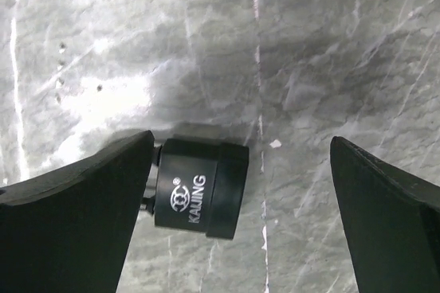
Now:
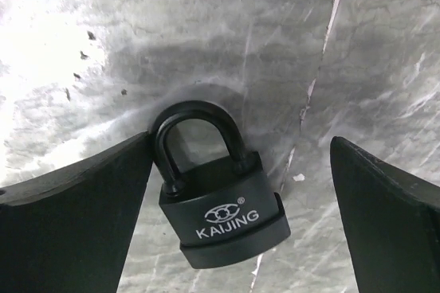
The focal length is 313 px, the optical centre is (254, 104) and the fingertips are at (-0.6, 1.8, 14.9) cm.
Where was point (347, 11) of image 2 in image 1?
out of view
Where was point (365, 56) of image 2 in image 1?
[298, 15]
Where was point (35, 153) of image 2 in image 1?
[46, 152]
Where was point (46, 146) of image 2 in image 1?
[53, 145]
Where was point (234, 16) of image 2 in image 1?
[169, 5]
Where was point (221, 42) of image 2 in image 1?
[165, 29]
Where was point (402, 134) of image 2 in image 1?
[365, 84]
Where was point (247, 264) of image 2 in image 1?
[254, 239]
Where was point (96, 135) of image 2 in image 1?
[88, 129]
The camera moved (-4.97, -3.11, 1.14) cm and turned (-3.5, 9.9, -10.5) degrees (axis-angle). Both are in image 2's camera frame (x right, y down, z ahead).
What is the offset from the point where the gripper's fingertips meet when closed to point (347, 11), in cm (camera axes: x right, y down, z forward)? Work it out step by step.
In image 1: out of view, so can't triangulate
Depth by eye ≈ 13.9 cm
Right of the camera = (x − centre x) × depth / focal length = (347 − 254) × 13.9 / 313 = 4.1 cm
Down from the camera = (y − centre y) × depth / focal length = (11 − 104) × 13.9 / 313 = -4.1 cm
From the fingertips = (right, down, depth) − fingertips = (4.1, -4.1, 13.9) − (-0.6, 1.8, 14.9) = (4.7, -5.9, -1.0) cm
Is that point where the fingertips would close? no
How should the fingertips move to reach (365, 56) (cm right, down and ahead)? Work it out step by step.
In image 1: (298, 15)
Lens distortion: small
Corrected for the turn = (298, 15) rotated by (3.5, -9.9, 10.5) degrees = (262, 0)
Disparity in x = 262 − 365 = -103 px
Pixels from centre = 262 − 254 = 8 px
Depth = (focal length × move right − pixels from centre × move ahead) / disparity = (313 × (-4.97) − 8 × 1.14) / (-103) = (-1555.61 − 9.12) / (-103) = -1564.73 / (-103) = 15.2 cm
Right of the camera = (x − centre x) × depth / focal length = (365 − 254) × 15.2 / 313 = 5.4 cm
Down from the camera = (y − centre y) × depth / focal length = (56 − 104) × 15.2 / 313 = -2.3 cm
From the fingertips = (right, down, depth) − fingertips = (5.4, -2.3, 15.2) − (-0.6, 1.8, 14.9) = (6.0, -4.1, 0.3) cm
Is that point where the fingertips would close? no
